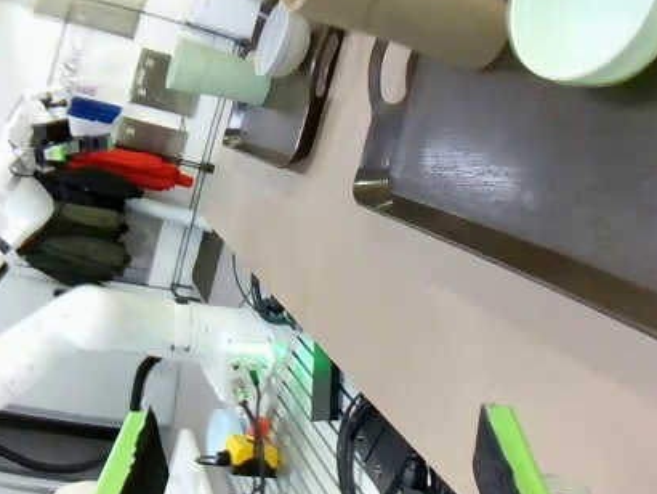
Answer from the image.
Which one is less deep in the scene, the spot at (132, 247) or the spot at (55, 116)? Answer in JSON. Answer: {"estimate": "spot at (55, 116)"}
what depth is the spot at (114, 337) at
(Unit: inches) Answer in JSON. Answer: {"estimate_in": 35.6}
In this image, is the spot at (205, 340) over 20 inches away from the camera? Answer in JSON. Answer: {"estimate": true}
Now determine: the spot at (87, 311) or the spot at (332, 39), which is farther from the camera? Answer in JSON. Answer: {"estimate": "spot at (87, 311)"}
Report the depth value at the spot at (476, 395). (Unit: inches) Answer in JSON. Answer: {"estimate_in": 15.0}
